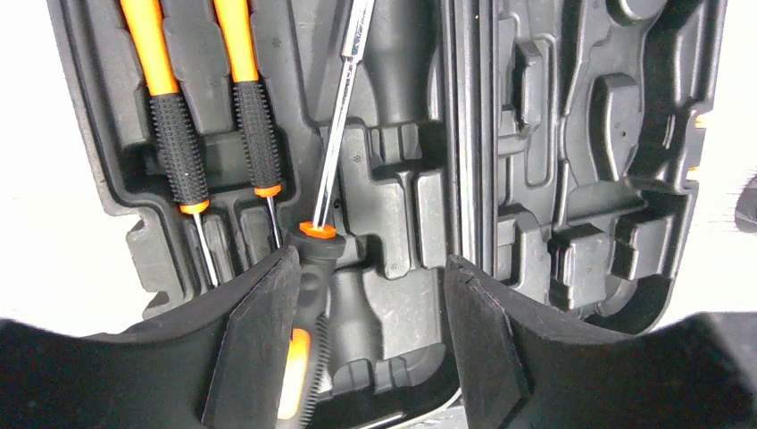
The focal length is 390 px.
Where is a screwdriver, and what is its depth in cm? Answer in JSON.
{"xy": [174, 130], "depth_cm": 14.1}
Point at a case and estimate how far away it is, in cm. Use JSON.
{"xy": [524, 136], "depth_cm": 19.6}
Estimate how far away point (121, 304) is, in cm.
18.1
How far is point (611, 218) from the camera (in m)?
0.240
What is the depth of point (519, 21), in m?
0.177
